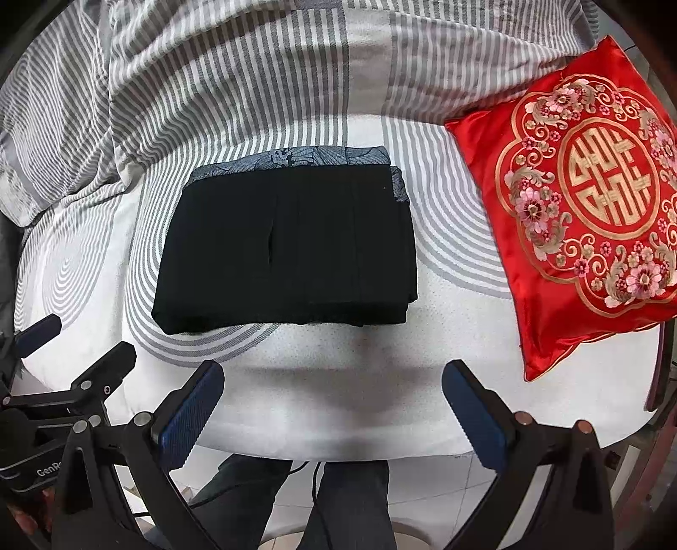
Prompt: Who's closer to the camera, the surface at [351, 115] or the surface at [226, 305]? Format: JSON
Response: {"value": "surface at [226, 305]"}

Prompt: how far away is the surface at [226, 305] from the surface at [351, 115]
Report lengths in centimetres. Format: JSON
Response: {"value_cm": 33.6}

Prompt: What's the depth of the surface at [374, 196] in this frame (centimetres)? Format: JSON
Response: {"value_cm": 24.9}

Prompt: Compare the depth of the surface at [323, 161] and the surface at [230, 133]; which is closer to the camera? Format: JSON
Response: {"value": "surface at [323, 161]"}

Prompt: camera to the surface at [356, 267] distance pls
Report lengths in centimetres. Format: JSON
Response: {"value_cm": 23.8}

